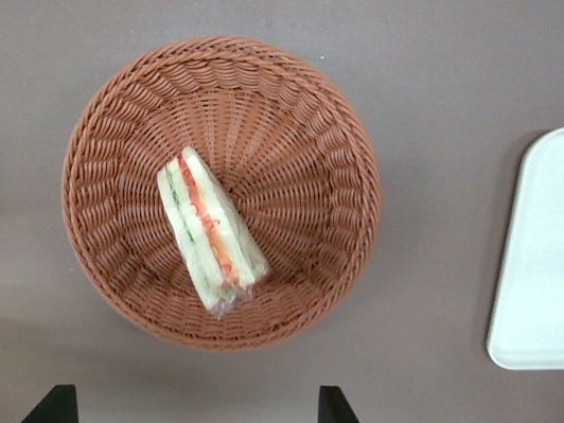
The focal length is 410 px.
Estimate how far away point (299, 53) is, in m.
0.374
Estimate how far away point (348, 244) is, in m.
0.391
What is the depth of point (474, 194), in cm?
41.0
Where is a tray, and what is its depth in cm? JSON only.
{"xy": [536, 265], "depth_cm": 43.1}
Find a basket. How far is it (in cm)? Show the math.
Position in the image: (107, 127)
Opposite edges: (64, 220), (376, 168)
Apparent size = √((376 − 64)² + (220 − 168)²) = 316 px
True size ≈ 28.9 cm
Depth = focal length × true size ÷ apparent size = 410 × 28.9 ÷ 316 = 37.5 cm
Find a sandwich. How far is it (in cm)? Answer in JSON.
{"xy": [208, 232], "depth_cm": 34.5}
